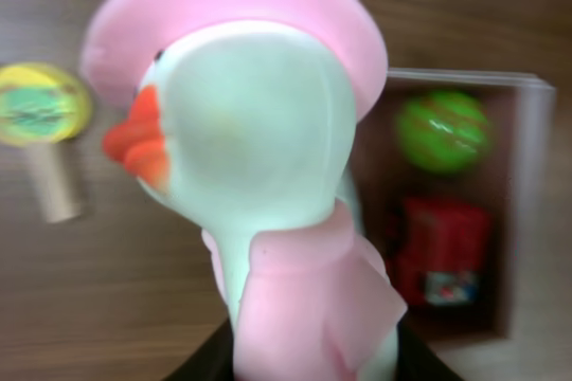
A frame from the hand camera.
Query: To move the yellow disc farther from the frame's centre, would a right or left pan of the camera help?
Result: right
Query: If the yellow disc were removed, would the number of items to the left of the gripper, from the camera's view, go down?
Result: yes
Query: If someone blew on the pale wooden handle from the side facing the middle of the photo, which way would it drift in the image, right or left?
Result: left
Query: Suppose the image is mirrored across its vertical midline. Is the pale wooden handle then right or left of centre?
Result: right
